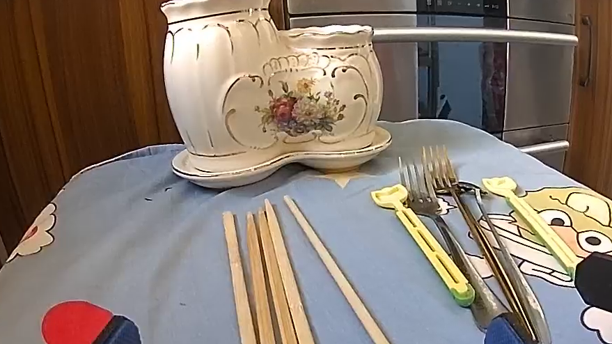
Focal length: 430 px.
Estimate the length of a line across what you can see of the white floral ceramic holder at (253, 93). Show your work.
True size ≈ 16.6 cm
Opposite edges: (166, 91), (379, 70)
Size in the image = √((379 − 166)² + (91 − 70)²) = 214 px
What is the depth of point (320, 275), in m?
0.222
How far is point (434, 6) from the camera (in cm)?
59.9
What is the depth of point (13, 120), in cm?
47.4
